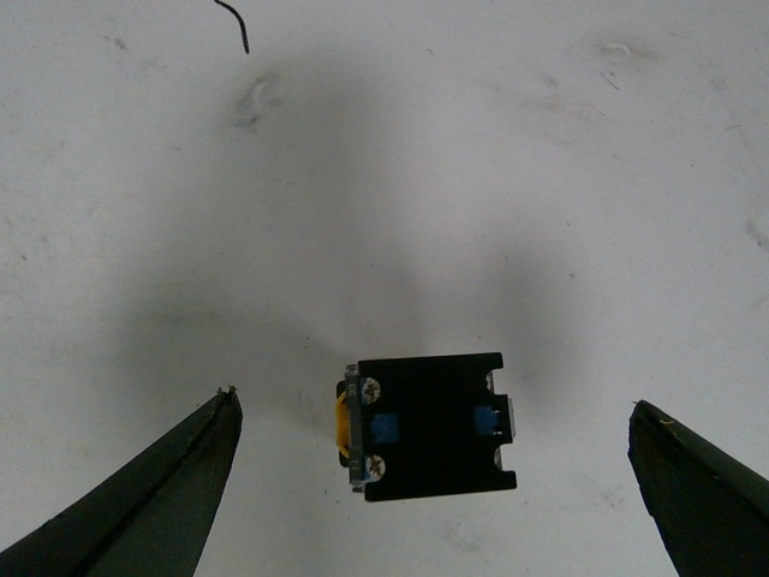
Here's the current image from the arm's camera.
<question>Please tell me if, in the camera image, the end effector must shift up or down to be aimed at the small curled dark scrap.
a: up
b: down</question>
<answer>a</answer>
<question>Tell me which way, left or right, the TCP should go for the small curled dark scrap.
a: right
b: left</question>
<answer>b</answer>
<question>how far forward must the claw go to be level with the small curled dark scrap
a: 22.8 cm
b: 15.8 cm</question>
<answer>b</answer>
